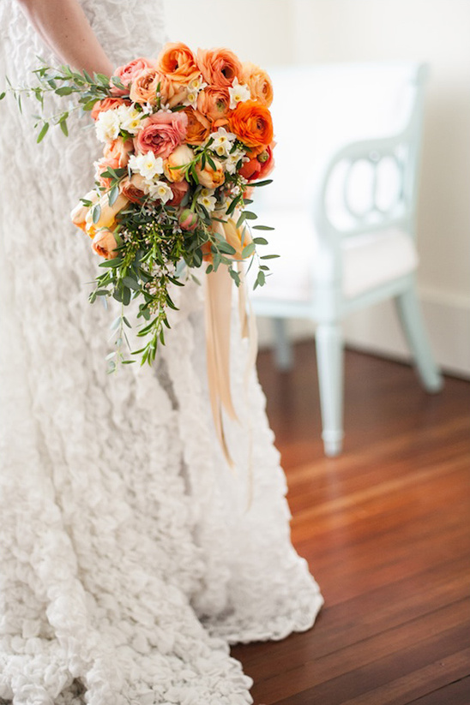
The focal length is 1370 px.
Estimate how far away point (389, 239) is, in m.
2.990
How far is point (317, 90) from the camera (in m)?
3.199
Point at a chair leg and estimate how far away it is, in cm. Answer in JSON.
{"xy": [331, 385], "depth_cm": 286.0}
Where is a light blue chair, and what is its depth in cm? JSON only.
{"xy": [345, 213], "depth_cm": 311.6}
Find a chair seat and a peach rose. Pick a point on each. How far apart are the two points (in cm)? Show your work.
Chair seat: pixel (357, 259), depth ≈ 287.6 cm
Peach rose: pixel (161, 133), depth ≈ 192.6 cm
Difference across the image ≈ 37.8 cm
Depth difference = 287.6 − 192.6 = 95.0 cm
Distance = √(difference across the image² + depth difference²) = √(37.8² + 95.0²) = 102.2 cm
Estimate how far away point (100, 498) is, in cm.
217.5
